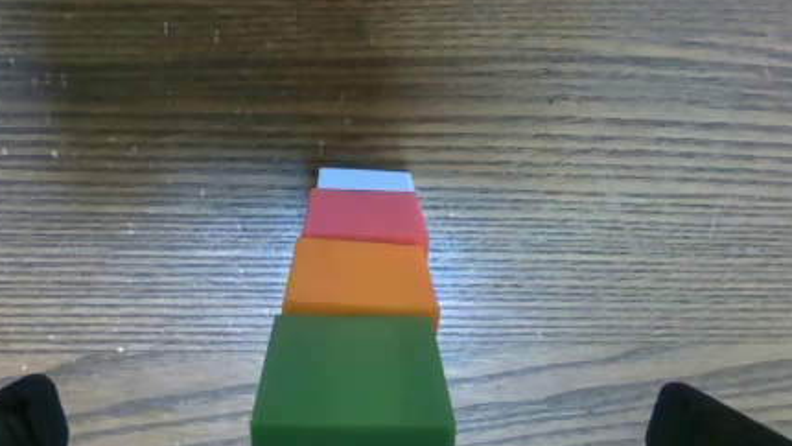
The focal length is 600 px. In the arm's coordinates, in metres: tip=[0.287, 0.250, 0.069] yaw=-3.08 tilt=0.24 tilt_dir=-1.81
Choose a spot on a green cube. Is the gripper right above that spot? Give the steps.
Green cube: pixel (354, 415)
Where the gripper would land: (358, 406)
Error right in the image ≈ 0.000 m
Error up in the image ≈ 0.011 m
Image right, in the arm's axes = (cos(yaw), sin(yaw)) = (cos(-3.08), sin(-3.08)) = (-0.998, -0.062)
Image up, in the arm's axes = (-sin(yaw), cos(yaw)) = (0.062, -0.998)
Move = error right × image right + error up × image up = 0.000 × (-0.998, -0.062) + 0.011 × (0.062, -0.998) = (0.001, -0.011) m
Goal = tip + move = (0.287, 0.250) + (0.001, -0.011) = (0.288, 0.239) m
Distance to move = √(0.001² + (-0.011)²) = 0.011 m
Lined up (within 0.02 m)? 0.011 < 0.02, so yes
